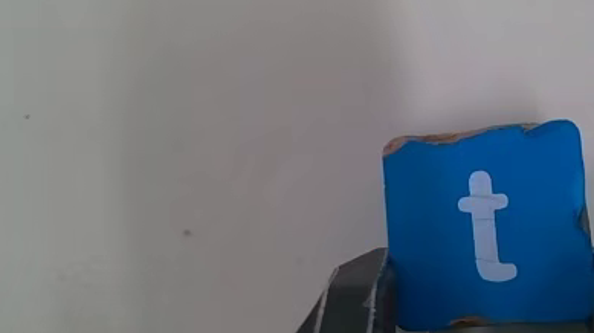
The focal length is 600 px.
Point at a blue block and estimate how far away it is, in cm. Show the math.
Position in the image: (486, 205)
Opposite edges: (388, 239), (584, 219)
Span in pixels = sqrt((584 - 388)**2 + (239 - 219)**2) = 197 px
Actual span ~ 3.1 cm
Depth = focal length * actual span / span in pixels = 600 * 3.1 / 197 = 9.4 cm
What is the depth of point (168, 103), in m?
0.105
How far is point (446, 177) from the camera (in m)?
0.099
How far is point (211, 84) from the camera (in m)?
0.105
